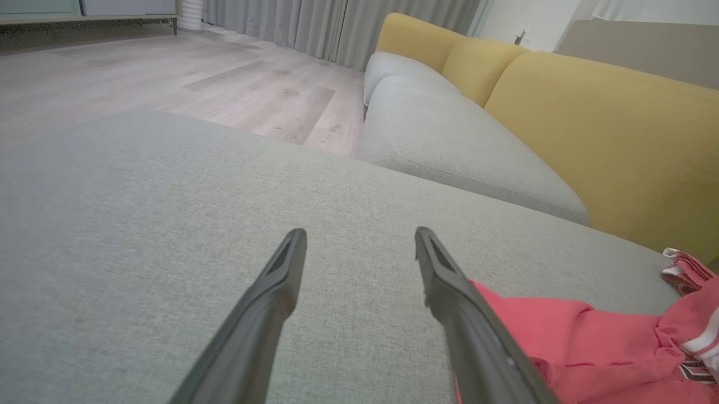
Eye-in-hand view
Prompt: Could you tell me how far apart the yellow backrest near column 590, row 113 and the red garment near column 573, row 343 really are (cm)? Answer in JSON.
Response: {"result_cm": 89.8}

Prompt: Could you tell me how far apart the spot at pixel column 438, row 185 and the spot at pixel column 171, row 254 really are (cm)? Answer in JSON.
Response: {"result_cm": 35.9}

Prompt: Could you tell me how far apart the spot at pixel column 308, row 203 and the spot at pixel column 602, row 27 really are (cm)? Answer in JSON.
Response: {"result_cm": 174.4}

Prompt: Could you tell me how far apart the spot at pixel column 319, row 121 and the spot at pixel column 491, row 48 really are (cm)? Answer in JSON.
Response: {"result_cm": 111.3}

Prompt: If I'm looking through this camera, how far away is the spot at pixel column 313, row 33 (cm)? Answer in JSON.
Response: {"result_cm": 316.0}

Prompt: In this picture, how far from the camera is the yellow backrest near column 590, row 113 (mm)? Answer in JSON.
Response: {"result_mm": 802}

